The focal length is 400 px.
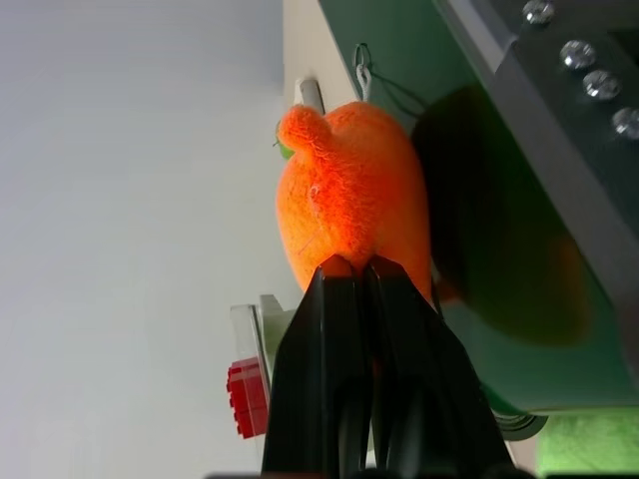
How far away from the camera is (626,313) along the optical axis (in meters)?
0.080

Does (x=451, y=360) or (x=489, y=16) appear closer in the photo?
(x=451, y=360)

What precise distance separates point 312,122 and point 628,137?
0.240 feet

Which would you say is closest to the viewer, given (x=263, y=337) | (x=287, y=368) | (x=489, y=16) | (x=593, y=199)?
(x=287, y=368)

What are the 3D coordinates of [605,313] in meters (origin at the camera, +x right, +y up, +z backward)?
(0.067, -0.017, -0.091)

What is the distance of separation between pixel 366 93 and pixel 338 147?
0.112 m

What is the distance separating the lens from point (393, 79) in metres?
0.174

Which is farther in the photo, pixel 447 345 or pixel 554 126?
pixel 554 126

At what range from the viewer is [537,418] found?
14.6 cm

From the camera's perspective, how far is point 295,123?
10.1 centimetres

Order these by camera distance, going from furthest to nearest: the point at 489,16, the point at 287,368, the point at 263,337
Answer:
1. the point at 263,337
2. the point at 489,16
3. the point at 287,368

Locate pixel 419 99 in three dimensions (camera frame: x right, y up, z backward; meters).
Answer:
(0.040, 0.056, -0.155)

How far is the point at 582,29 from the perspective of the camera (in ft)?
0.330

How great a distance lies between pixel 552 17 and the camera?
104 mm

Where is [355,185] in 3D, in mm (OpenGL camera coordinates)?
(10, 15, -104)

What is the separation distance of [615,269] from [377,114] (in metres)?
0.082

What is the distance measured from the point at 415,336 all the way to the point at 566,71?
7.9 centimetres

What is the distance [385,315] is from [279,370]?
0.022 m

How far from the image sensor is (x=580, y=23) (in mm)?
101

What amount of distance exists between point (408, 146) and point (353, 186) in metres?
0.038

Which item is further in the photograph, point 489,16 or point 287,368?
point 489,16

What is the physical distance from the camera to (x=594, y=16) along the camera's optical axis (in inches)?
4.00

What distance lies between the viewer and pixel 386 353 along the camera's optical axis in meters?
0.067
